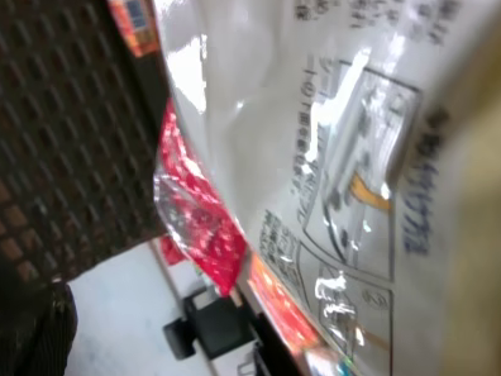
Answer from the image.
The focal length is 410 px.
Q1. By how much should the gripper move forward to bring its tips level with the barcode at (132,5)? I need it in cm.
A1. 30.5 cm

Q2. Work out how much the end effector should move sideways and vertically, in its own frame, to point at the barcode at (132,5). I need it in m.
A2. 0.125 m left, 0.040 m up

